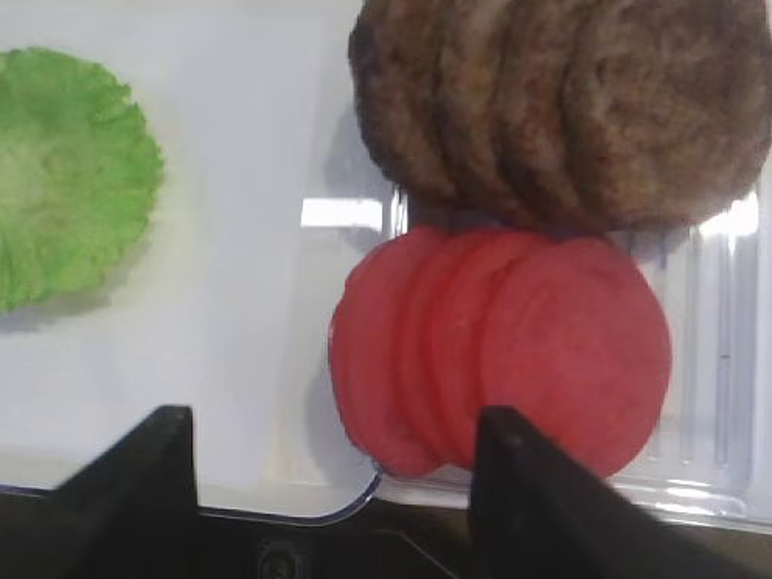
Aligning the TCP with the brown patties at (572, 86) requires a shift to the right.
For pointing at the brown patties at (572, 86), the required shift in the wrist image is up.
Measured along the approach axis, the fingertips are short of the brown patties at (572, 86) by 13 cm.
